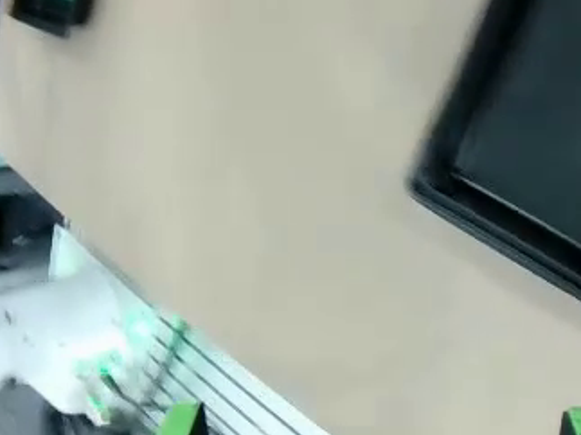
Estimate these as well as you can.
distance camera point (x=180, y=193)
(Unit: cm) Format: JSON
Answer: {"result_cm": 49.1}
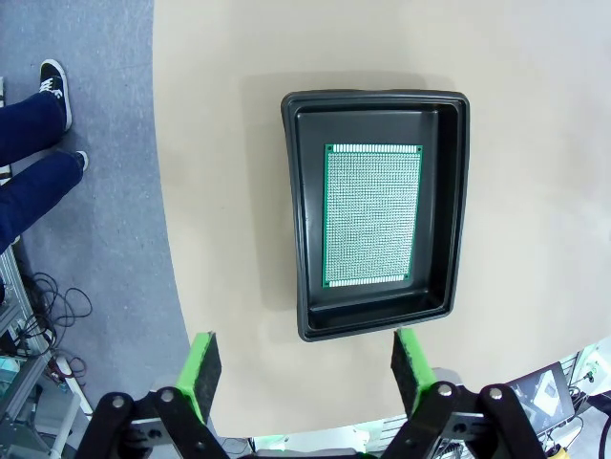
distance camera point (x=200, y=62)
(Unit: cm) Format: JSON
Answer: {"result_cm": 21.4}
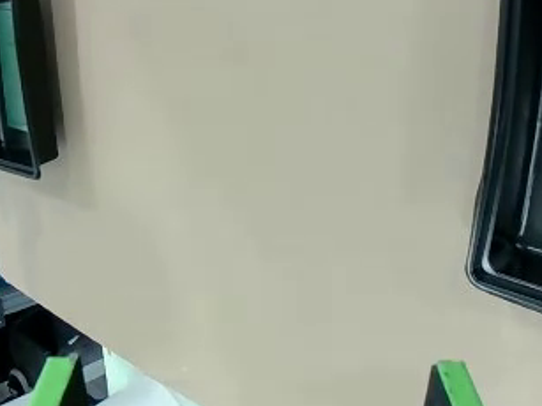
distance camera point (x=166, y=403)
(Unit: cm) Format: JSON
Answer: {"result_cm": 74.3}
